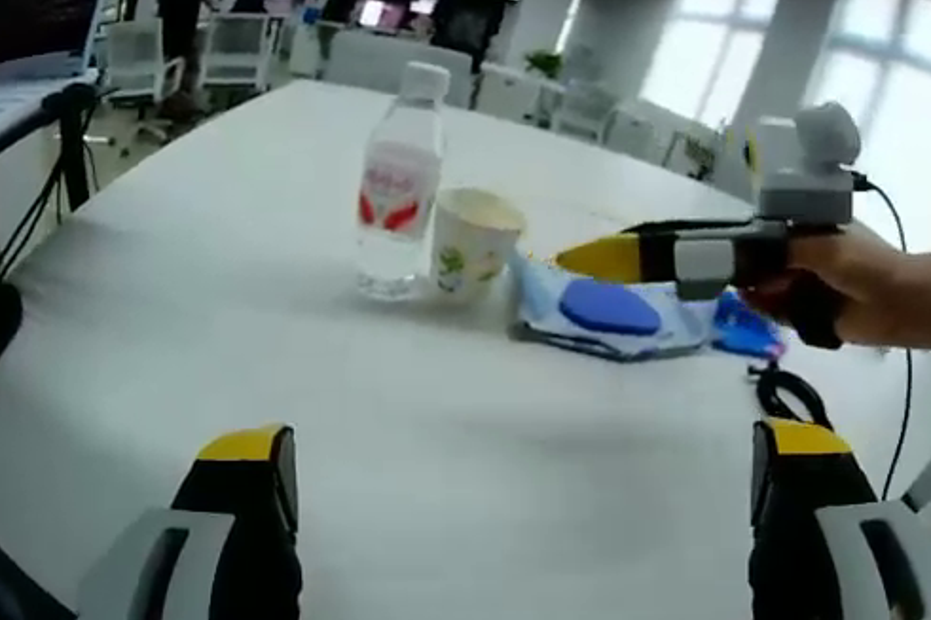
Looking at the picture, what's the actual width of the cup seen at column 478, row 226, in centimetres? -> Somewhere near 6.0cm.
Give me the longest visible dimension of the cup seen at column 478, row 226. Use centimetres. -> Around 8.7cm, longest side.
